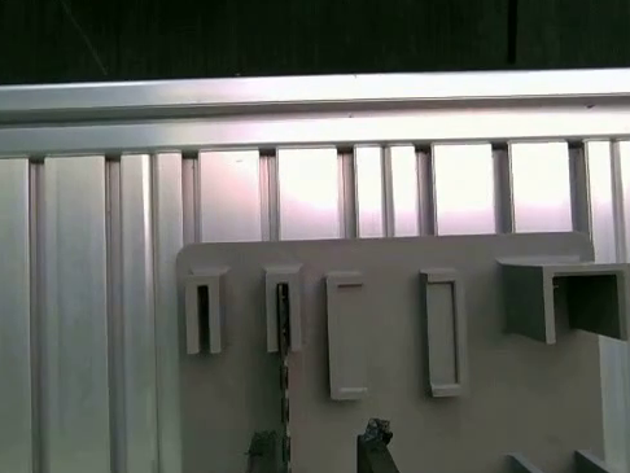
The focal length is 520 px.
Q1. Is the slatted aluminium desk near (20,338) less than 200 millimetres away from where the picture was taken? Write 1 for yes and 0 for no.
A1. 0

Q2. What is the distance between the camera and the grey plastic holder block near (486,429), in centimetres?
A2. 26.0

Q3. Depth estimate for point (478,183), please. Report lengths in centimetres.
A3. 27.0

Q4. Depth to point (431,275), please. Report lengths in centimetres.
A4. 25.0

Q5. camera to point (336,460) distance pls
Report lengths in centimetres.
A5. 25.4

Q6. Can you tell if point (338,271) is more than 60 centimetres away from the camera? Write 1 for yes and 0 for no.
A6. 0

